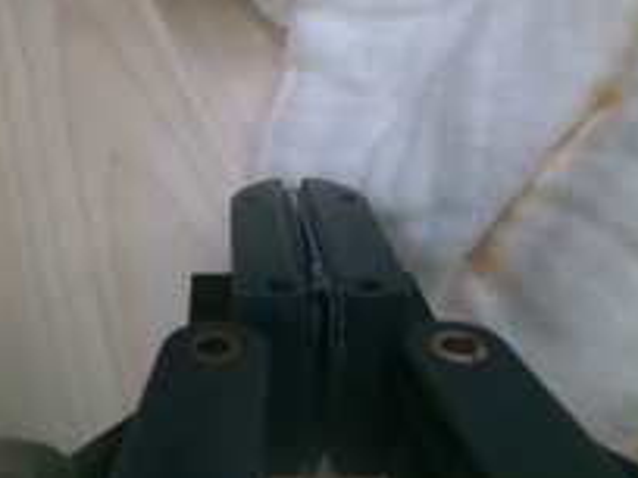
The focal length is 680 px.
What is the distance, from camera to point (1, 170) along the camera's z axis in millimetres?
121

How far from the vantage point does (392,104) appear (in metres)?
0.099

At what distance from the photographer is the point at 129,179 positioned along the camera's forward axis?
4.75 inches

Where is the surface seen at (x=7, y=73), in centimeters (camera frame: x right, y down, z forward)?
(-6.3, -3.3, 12.9)

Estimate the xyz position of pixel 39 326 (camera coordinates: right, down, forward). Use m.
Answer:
(-0.047, 0.015, 0.110)

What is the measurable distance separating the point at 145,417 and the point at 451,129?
5.8 cm

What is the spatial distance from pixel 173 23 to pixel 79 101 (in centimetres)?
2.5

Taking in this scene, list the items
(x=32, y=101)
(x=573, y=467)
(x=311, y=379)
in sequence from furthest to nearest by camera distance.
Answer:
(x=32, y=101) → (x=311, y=379) → (x=573, y=467)

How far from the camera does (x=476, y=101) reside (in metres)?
0.095

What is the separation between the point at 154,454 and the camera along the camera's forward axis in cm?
5.4

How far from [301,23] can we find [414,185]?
3.3 centimetres

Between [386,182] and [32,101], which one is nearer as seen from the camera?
[386,182]

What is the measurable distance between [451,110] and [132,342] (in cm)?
6.1

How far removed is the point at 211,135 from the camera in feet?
0.410

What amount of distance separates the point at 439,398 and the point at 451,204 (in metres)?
0.036

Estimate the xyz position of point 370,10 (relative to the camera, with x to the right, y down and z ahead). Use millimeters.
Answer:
(8, -35, 103)

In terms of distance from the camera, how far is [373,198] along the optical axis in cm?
9.6

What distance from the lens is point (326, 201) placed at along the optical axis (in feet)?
0.300

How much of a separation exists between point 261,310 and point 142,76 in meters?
0.073

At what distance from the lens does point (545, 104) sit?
0.112 metres

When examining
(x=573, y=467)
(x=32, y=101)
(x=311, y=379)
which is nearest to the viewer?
(x=573, y=467)
